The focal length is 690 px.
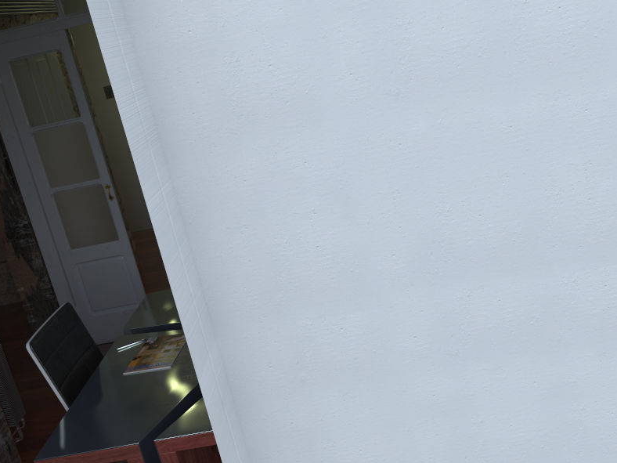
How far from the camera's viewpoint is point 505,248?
5.42ft

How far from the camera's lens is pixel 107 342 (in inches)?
200

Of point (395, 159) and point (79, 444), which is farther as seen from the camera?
point (79, 444)

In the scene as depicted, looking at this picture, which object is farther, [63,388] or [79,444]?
[63,388]

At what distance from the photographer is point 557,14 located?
1470mm

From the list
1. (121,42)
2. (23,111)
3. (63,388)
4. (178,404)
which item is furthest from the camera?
(23,111)

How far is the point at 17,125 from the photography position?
4.59 m

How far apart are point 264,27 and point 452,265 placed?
0.72 m

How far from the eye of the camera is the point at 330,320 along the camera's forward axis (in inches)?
68.5

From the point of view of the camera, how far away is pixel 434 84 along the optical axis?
1535 millimetres

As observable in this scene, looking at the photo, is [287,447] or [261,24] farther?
[287,447]

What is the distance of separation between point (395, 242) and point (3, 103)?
12.2 ft

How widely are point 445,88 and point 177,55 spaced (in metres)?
0.61

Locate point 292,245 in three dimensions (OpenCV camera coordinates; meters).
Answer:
(-0.04, 0.03, 1.68)

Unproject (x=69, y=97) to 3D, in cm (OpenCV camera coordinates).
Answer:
(-157, -88, 453)

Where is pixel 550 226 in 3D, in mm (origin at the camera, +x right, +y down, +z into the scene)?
(570, -11, 1629)

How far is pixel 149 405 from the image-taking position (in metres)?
2.75

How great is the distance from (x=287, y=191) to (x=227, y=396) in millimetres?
549

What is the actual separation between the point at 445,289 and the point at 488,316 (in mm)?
128

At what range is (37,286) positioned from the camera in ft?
16.4

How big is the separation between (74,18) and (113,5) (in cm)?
318

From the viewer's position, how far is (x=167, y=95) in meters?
1.58

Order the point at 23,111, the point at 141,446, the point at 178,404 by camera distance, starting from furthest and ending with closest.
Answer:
1. the point at 23,111
2. the point at 178,404
3. the point at 141,446
